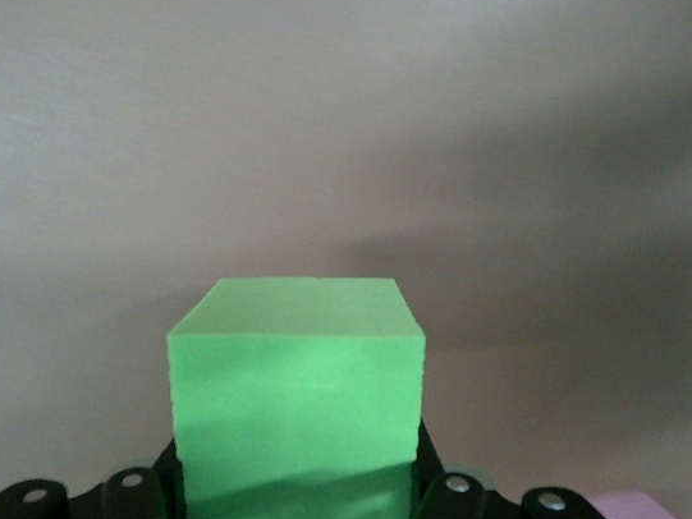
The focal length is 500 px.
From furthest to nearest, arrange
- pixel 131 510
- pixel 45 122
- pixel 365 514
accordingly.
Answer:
pixel 45 122
pixel 365 514
pixel 131 510

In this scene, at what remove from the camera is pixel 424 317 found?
252 mm

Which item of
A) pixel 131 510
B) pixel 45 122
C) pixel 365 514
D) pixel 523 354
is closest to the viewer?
pixel 131 510

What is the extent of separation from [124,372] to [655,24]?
30.2cm

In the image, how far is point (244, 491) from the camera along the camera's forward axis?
0.390 feet

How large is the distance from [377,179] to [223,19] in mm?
97

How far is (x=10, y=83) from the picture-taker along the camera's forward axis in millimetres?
209

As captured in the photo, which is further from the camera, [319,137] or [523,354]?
[523,354]

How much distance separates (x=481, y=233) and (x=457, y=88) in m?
0.069

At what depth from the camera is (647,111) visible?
0.781 ft

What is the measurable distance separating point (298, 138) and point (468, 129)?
3.12 inches

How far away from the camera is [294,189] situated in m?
0.231

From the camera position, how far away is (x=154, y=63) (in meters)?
0.212

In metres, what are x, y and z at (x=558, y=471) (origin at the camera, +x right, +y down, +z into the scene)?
(0.122, 0.122, 0.284)

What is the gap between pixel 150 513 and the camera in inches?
4.00

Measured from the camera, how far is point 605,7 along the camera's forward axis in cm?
22.5

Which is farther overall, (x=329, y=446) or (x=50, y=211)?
(x=50, y=211)

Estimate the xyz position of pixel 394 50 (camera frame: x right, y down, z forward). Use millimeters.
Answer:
(22, -93, 221)

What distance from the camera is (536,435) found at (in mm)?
276

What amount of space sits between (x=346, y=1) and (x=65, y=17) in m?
0.118

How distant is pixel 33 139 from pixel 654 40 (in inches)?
11.22

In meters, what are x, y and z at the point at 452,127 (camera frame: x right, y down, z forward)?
(0.049, -0.062, 0.231)

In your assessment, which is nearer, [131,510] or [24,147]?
[131,510]
